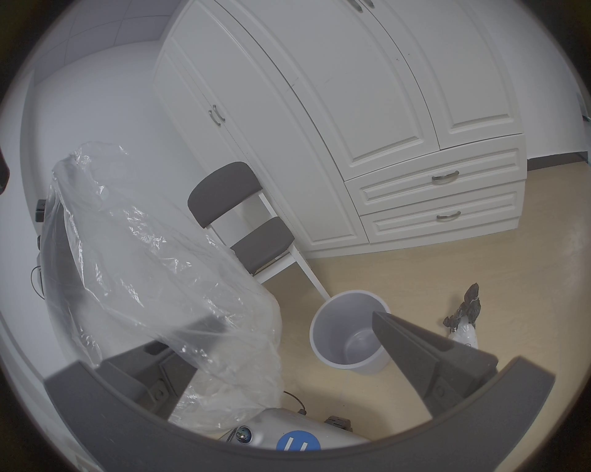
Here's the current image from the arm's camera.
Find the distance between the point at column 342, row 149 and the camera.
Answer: 565 millimetres
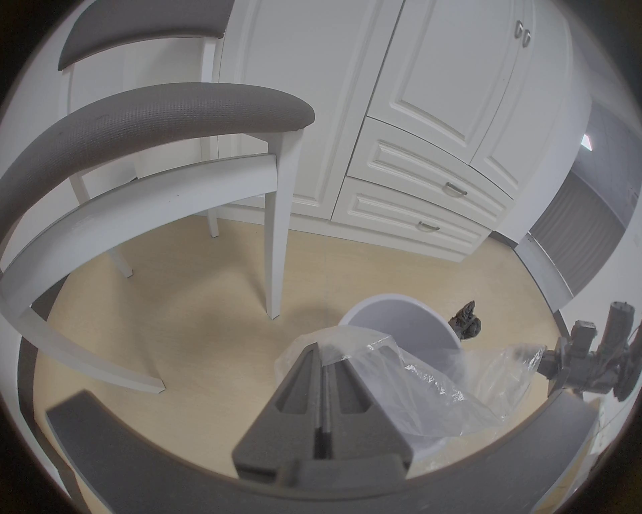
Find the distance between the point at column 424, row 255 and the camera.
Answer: 777 millimetres
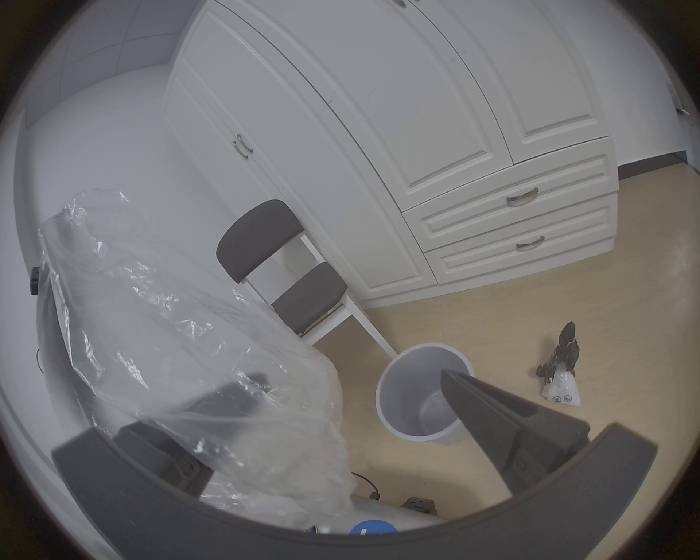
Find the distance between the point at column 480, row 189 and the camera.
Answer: 475 millimetres
